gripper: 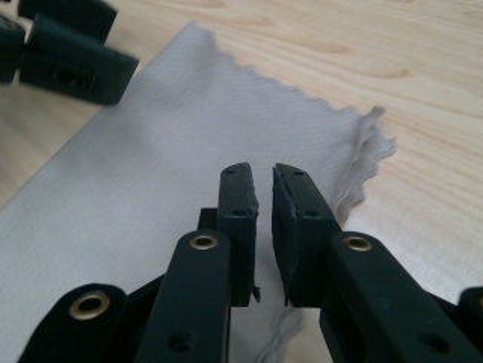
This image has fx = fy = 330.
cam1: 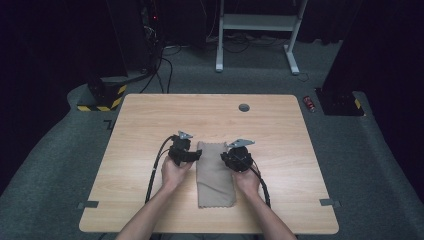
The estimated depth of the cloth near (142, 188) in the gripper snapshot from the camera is 0.143m.
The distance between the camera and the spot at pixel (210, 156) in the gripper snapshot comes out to 0.149m.
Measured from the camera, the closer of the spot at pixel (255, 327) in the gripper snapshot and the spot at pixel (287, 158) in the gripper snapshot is the spot at pixel (255, 327) in the gripper snapshot.
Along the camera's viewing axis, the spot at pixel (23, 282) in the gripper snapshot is 0.125m out.
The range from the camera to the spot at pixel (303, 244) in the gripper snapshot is 0.072m.
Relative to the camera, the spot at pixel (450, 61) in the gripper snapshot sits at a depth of 0.167m.
